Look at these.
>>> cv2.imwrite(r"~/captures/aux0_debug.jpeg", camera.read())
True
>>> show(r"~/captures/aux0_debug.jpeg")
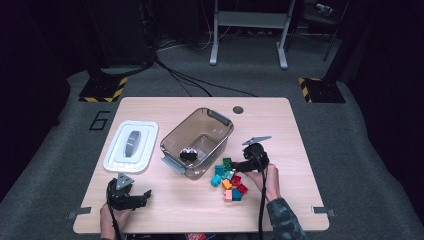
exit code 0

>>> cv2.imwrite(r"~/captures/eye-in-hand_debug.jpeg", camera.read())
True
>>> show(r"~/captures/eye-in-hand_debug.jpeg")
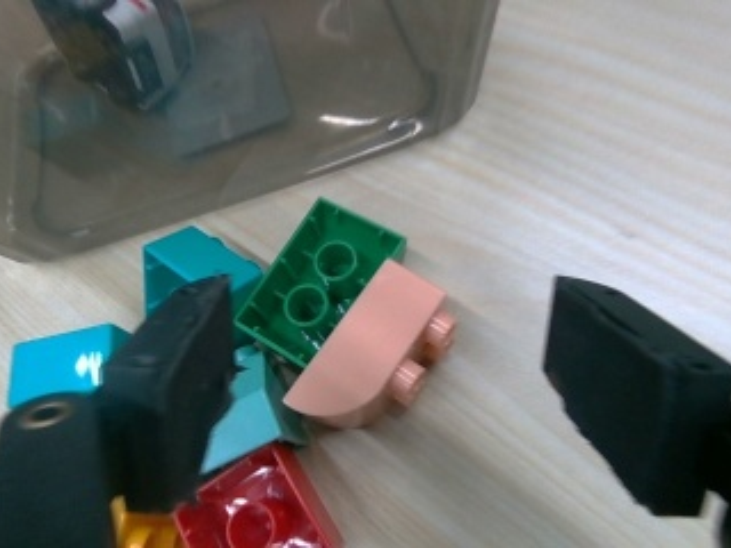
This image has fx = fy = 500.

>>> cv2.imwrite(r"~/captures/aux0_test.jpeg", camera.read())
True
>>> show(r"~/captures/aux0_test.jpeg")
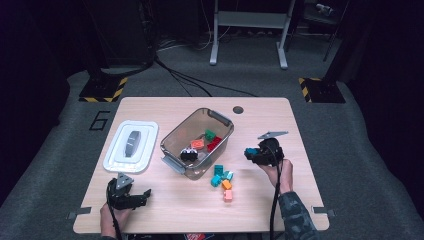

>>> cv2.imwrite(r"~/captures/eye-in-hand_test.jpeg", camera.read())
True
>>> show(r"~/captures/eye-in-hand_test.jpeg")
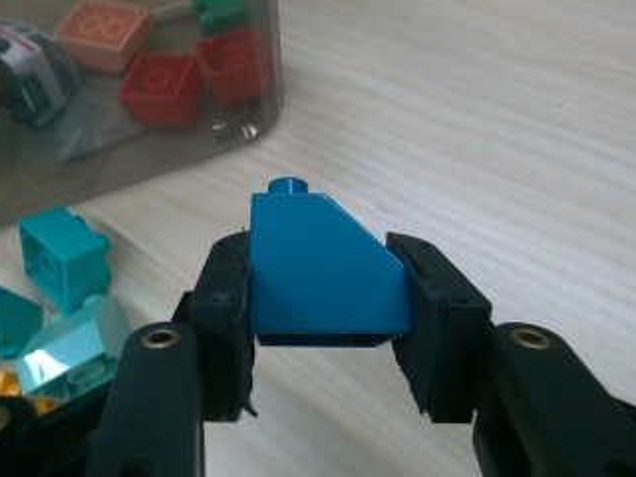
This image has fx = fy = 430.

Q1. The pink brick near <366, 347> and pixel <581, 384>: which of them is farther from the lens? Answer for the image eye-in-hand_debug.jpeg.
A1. The pink brick near <366, 347>

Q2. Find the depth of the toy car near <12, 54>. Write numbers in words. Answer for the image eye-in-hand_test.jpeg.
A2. Thirteen centimetres

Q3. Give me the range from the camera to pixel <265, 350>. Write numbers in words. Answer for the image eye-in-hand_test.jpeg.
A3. Seventeen centimetres

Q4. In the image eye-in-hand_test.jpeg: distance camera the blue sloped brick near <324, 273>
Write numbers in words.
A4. Nine centimetres

